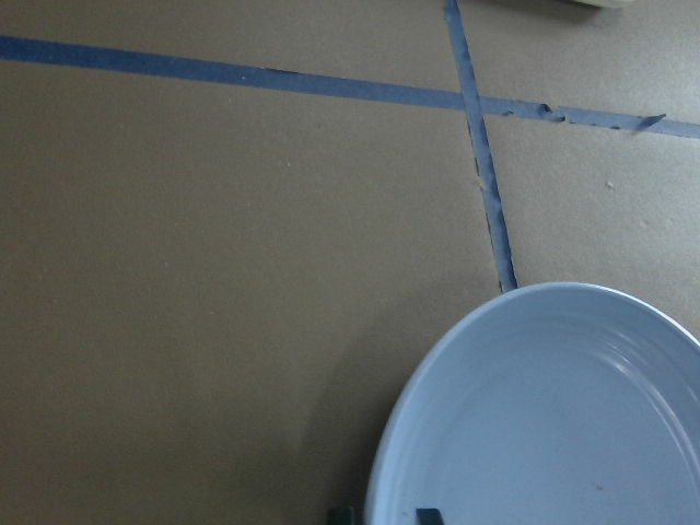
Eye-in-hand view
* **distance from camera to the spot at pixel (20,436) (cm):** 15.3
* **the spot at pixel (418,62) z distance from camera (cm):** 25.4
* **camera-to-spot at pixel (217,260) distance (cm):** 19.1
